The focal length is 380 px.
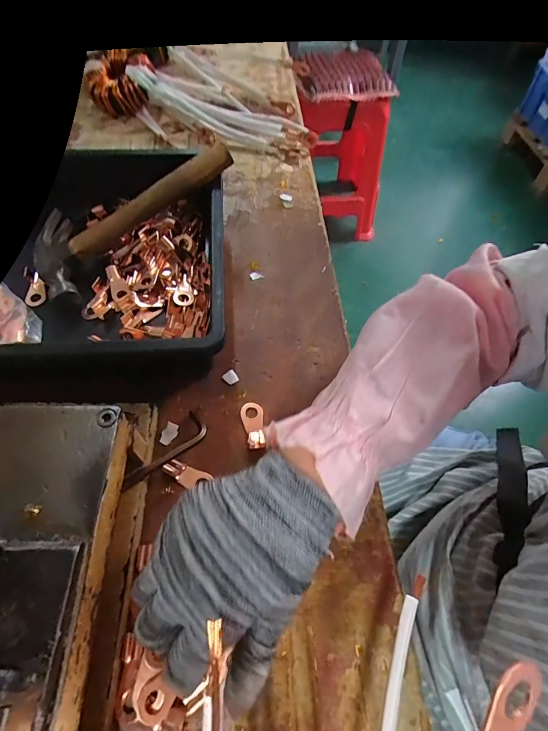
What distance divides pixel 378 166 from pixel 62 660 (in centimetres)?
163.4

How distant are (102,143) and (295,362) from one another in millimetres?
411

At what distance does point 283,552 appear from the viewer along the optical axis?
0.646ft

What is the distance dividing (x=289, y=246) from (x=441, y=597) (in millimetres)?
366

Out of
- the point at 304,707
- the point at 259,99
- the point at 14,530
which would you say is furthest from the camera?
the point at 259,99

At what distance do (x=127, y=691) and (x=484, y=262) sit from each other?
1.155 feet

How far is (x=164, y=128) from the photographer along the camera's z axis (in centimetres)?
53.3

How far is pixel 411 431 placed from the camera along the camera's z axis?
0.229 meters

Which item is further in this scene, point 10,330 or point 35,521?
point 10,330

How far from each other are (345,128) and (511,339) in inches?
54.02

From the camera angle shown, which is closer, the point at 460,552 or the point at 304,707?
the point at 304,707

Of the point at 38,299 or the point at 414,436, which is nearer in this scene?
the point at 414,436

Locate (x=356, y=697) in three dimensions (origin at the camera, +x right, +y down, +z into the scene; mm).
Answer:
(50, 202, 229)

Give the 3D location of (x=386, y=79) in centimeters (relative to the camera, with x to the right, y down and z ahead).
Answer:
(35.6, -91.0, 120.0)

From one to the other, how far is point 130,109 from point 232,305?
37.4cm

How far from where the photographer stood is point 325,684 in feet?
0.763

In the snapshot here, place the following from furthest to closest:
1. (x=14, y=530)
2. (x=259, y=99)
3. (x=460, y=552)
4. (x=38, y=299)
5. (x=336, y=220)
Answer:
(x=336, y=220)
(x=259, y=99)
(x=38, y=299)
(x=460, y=552)
(x=14, y=530)

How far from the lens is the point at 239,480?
0.227m

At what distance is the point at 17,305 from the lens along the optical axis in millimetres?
344

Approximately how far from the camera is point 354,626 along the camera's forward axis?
9.73 inches

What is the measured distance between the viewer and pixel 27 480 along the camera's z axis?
0.664 feet

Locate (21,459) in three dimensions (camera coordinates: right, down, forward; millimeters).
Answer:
(-138, 51, 207)

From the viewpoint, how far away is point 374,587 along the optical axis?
25.7cm
